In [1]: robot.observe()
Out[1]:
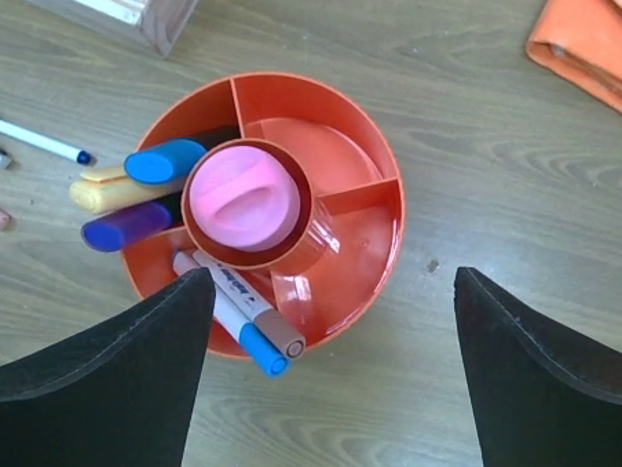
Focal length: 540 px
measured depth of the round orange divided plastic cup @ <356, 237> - 13.6 in
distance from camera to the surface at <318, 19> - 15.3 in
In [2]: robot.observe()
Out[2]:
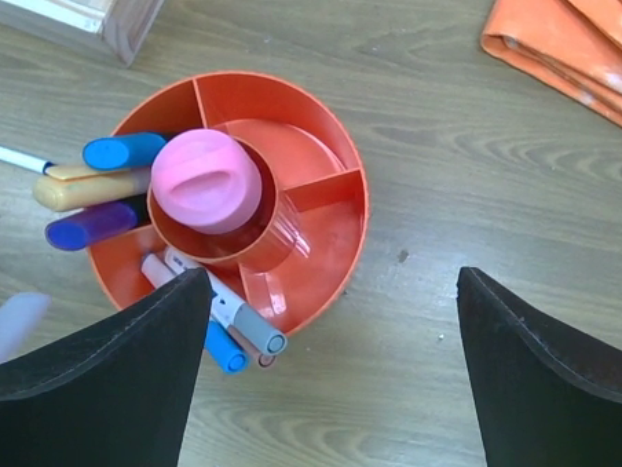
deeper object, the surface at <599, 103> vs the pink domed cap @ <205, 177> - the surface at <599, 103>
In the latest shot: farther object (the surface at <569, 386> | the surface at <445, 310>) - the surface at <445, 310>
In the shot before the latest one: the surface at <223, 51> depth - 15.5 in
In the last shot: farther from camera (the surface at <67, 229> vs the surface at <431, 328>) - the surface at <431, 328>
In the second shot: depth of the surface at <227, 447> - 14.2 in
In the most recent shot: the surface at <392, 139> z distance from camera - 15.0 in
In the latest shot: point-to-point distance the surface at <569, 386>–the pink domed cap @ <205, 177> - 6.8 in
